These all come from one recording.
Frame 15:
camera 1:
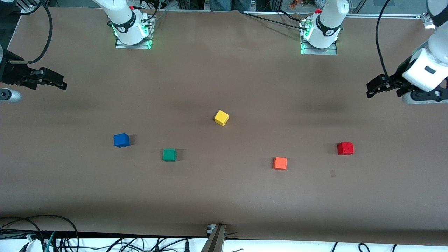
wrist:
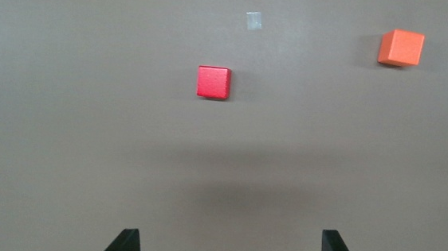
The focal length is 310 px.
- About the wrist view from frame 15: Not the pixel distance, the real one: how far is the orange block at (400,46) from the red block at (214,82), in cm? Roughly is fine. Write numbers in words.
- Thirty centimetres.
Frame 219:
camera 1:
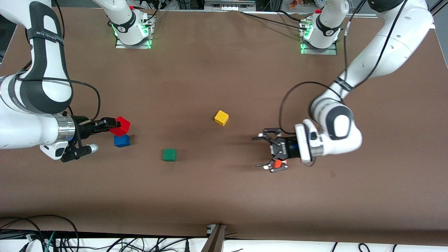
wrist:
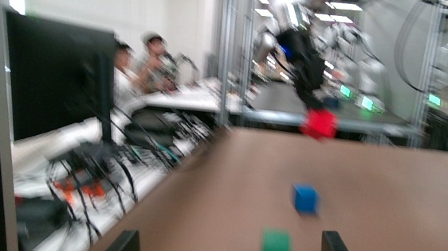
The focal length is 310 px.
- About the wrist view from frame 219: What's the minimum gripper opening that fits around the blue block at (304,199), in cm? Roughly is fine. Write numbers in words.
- Six centimetres.
